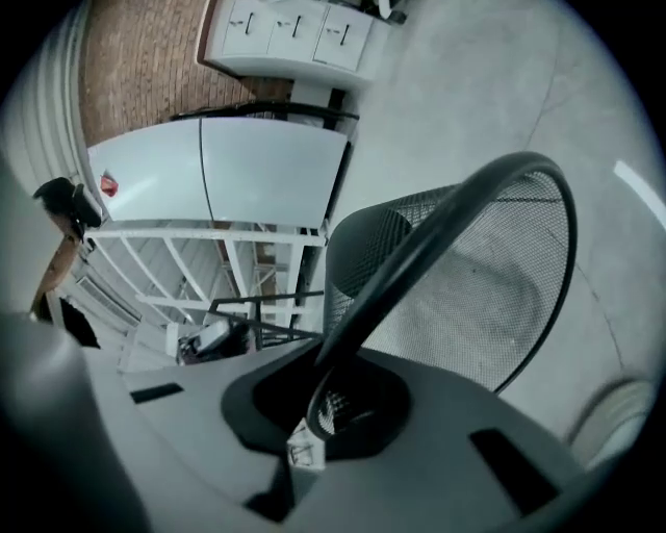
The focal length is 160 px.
From the camera's point of view, is the surface at (434, 357) more than 42 centimeters away? Reply YES or NO. NO
Need depth of the surface at (234, 273) from the camera. Use cm. Just the number. 102.9
Ranking the surface at (221, 351) and the surface at (366, 192) by distance from the camera, which comes out farther? surface at (366, 192)
How much further from the lens than the surface at (242, 138) is the surface at (295, 199) in cm? Just the number. 25.7
Kindly provide the distance between the surface at (242, 138) and the surface at (434, 357). Use cm. Just the number. 92.0
Please report the distance between the lens and the surface at (181, 238). Use cm. Just the number. 86.9
